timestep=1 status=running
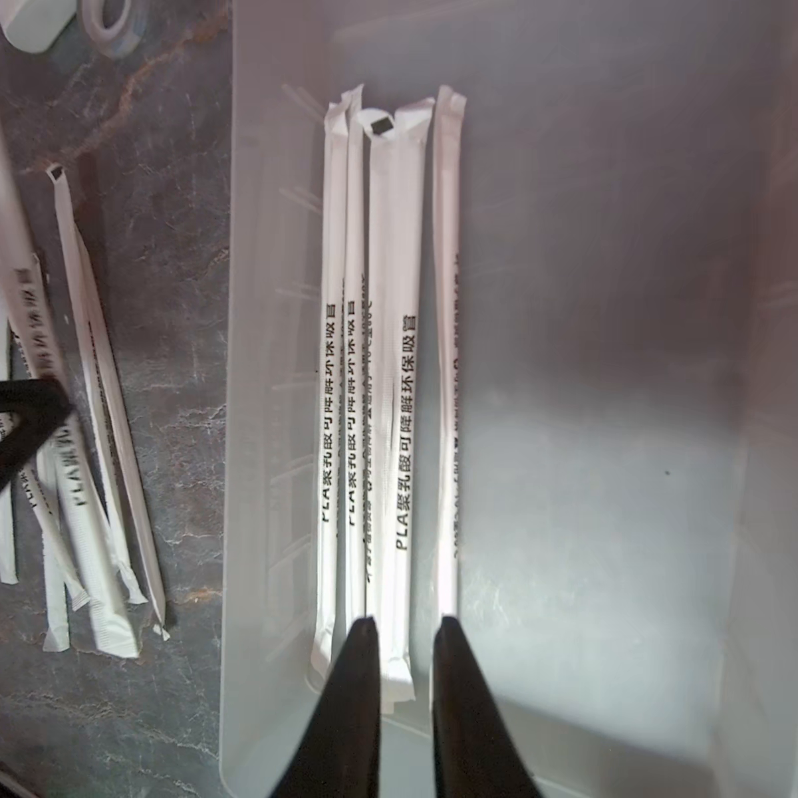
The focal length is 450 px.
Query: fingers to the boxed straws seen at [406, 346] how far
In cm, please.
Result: around 11 centimeters
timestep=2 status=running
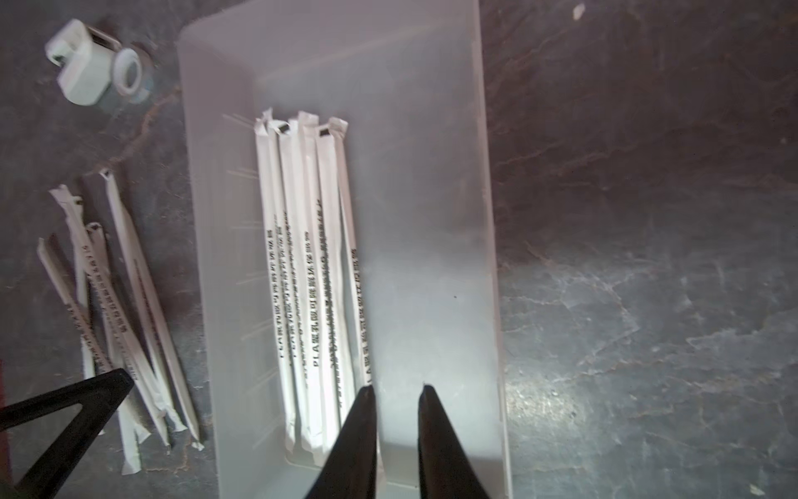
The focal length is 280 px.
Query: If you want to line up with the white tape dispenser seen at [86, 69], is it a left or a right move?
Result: left
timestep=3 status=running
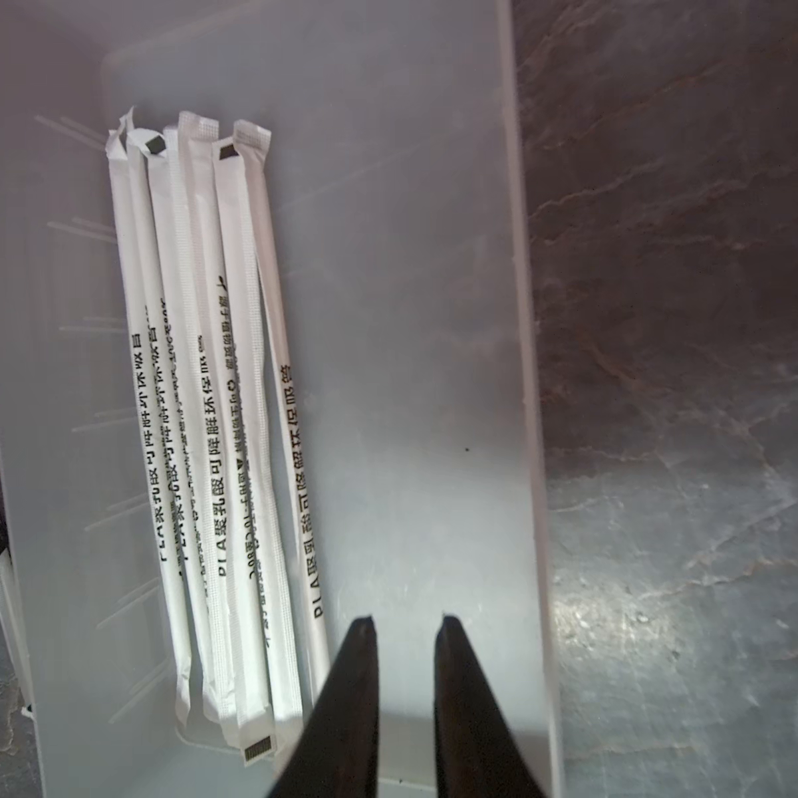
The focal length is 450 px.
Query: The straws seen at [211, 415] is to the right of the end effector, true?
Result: no
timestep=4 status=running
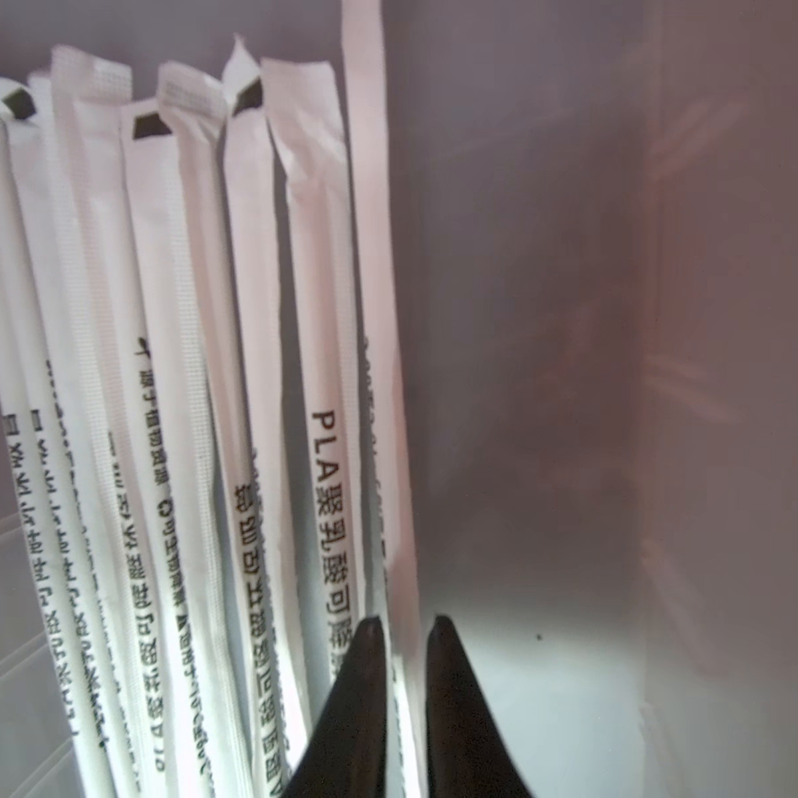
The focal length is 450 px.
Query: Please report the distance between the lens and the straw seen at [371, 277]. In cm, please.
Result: around 10 centimeters
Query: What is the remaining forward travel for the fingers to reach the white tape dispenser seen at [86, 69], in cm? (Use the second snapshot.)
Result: around 23 centimeters
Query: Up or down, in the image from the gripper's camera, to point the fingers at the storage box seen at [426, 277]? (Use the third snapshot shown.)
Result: up
